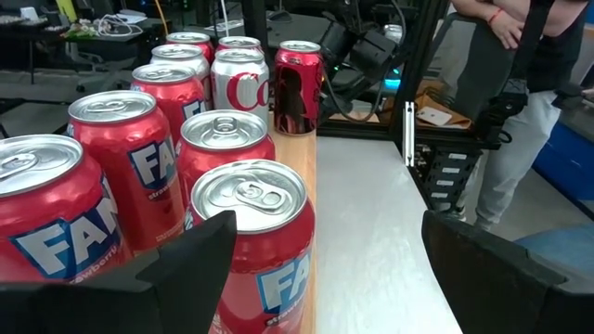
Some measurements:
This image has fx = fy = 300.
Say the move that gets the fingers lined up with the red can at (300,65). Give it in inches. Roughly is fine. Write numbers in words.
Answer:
zero inches left; two inches up
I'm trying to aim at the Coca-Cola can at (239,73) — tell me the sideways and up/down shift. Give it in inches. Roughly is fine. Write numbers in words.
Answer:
three inches left; two inches up
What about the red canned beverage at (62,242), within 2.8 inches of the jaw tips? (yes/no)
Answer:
no
